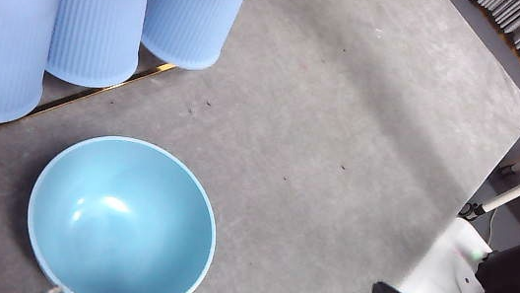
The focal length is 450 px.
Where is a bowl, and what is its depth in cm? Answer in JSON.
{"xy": [122, 224], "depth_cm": 32.9}
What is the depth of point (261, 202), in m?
0.41
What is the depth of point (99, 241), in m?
0.32
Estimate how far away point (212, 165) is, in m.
0.41
